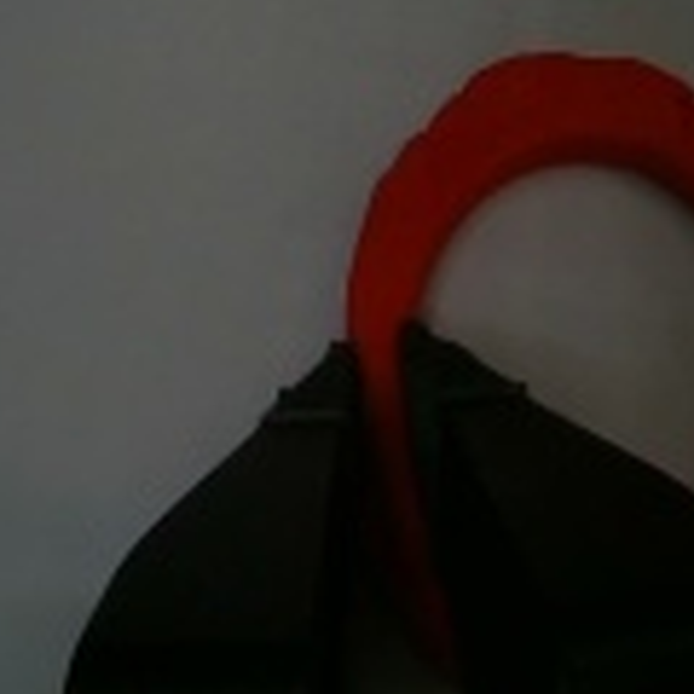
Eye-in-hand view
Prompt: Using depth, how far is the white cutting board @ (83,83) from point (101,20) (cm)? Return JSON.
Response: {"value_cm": 1.0}

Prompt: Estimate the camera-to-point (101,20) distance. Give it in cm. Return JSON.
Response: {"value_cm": 15.9}

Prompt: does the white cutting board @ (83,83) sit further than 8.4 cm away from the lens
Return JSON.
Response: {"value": true}

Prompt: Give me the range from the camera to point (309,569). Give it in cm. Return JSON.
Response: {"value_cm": 8.6}

